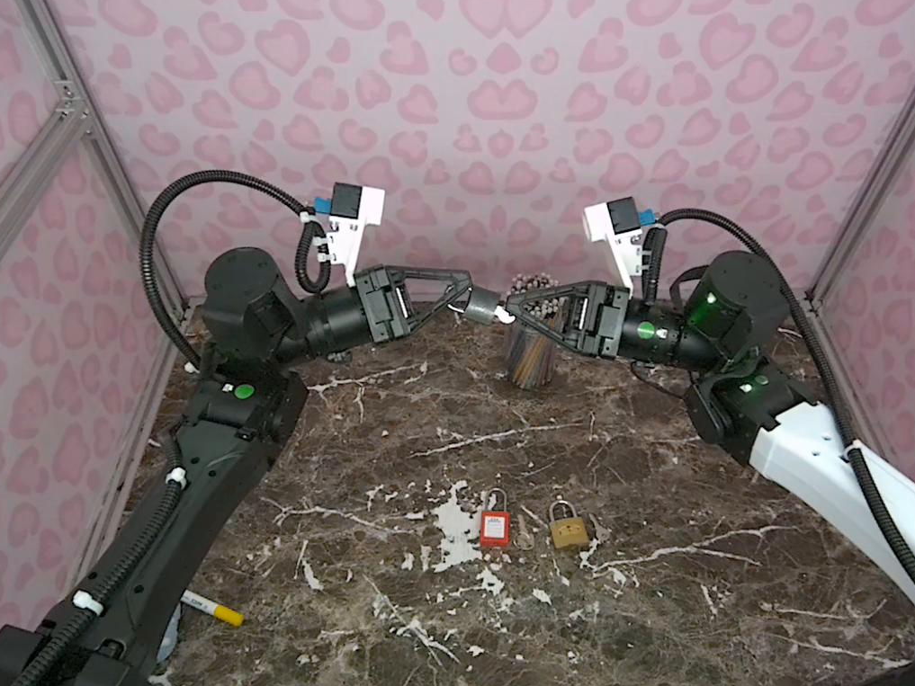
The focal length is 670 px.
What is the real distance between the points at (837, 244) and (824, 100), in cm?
28.4
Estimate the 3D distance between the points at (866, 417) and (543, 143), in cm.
69.8
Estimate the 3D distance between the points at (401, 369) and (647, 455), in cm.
41.9
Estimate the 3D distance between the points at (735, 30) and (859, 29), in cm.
16.5
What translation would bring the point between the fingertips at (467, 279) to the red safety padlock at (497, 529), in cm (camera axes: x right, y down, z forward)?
4.2, 31.0, 30.1
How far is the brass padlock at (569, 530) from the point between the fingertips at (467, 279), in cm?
45.9
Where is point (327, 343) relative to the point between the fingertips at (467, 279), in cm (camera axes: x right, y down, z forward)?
-12.3, 6.0, -3.4
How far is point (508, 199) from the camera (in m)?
1.107
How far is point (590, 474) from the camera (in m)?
0.998
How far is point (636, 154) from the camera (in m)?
1.054
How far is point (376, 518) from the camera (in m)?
0.955
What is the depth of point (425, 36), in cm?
91.4
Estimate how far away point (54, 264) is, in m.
0.930
